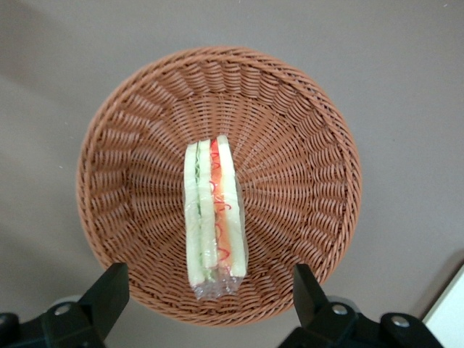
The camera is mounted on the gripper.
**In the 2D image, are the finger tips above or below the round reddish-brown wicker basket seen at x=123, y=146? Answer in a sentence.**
In the 2D image, the finger tips are below the round reddish-brown wicker basket seen at x=123, y=146.

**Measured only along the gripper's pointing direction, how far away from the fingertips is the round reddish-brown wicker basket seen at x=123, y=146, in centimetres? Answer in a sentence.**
Along the gripper's pointing direction, the round reddish-brown wicker basket seen at x=123, y=146 lies ahead of the fingertips by 16.0 centimetres.

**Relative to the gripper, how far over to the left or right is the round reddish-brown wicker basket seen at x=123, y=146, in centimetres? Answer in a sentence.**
Seen from the wrist camera, the round reddish-brown wicker basket seen at x=123, y=146 is offset from the fingertips by 10.9 centimetres left.

